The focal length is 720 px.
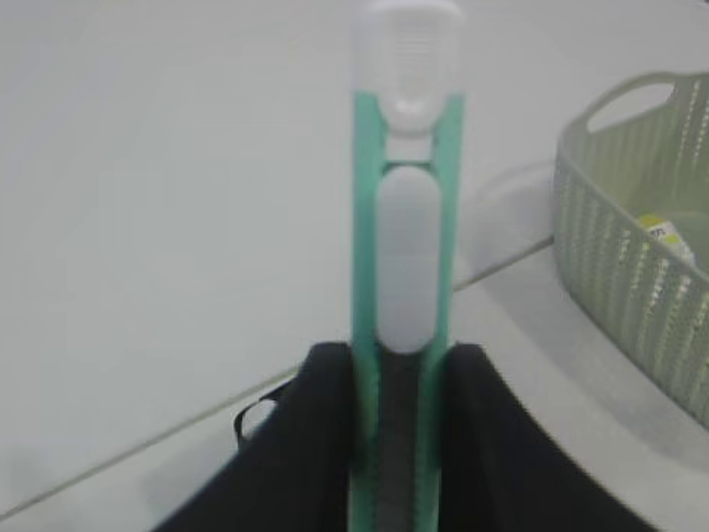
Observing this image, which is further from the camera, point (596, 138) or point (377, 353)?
point (596, 138)

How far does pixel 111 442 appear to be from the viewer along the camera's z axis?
364mm

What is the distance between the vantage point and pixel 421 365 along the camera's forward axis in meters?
0.10

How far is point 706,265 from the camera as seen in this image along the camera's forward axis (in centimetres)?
43.4

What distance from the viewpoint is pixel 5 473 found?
1.162ft

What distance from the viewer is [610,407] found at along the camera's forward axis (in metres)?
0.37

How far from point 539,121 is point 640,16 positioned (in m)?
0.21

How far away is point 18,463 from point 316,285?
0.17 m

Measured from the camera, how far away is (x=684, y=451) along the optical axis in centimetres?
34.8

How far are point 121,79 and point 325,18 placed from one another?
0.641ft

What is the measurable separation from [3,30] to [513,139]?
468 mm

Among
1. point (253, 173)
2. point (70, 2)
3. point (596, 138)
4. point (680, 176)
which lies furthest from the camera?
point (70, 2)

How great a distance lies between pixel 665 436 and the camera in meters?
0.35

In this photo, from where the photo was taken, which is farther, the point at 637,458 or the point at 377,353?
the point at 637,458

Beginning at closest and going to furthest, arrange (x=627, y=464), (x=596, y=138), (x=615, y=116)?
1. (x=627, y=464)
2. (x=596, y=138)
3. (x=615, y=116)

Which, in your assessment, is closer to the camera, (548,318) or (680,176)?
(548,318)

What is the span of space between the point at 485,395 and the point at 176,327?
1.095 feet

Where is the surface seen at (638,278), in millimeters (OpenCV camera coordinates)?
(133, 6, 339)

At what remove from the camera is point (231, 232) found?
466 mm

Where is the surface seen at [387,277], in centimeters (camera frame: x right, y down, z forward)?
(0.5, 0.1, 10.0)

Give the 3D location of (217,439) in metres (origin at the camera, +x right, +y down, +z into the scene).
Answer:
(-0.065, 0.083, 0.362)

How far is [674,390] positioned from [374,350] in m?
0.30

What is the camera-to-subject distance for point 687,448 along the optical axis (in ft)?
1.15
